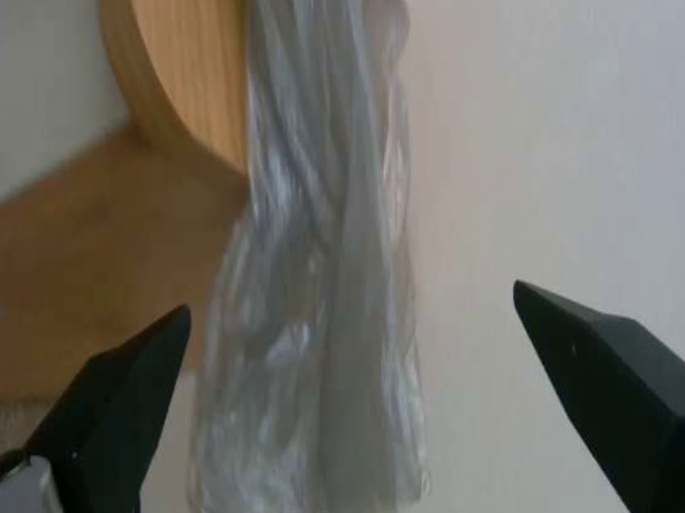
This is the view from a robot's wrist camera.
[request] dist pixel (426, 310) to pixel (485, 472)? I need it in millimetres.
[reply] approximately 123 mm
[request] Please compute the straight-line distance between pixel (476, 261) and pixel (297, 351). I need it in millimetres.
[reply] approximately 297 mm
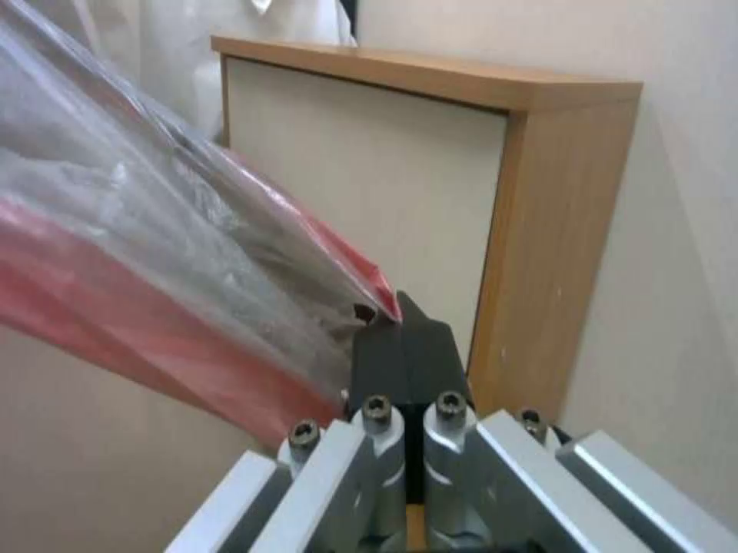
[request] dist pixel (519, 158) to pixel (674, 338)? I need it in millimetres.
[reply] approximately 401 mm
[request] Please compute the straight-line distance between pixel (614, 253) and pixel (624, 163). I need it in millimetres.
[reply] approximately 92 mm
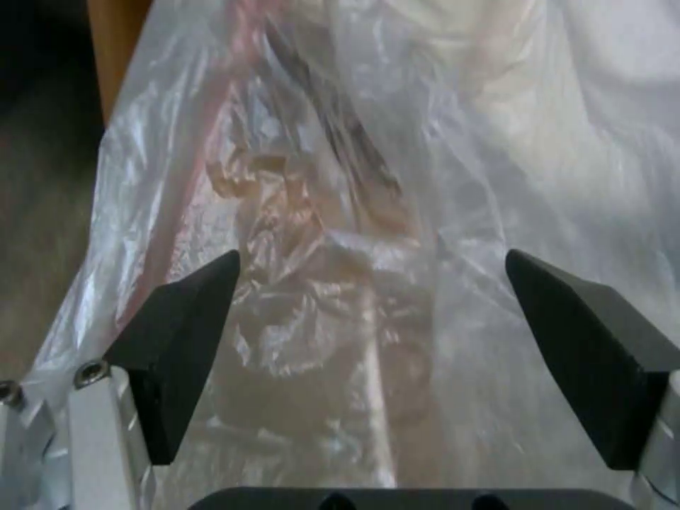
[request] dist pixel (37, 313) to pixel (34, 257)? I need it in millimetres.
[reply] approximately 60 mm
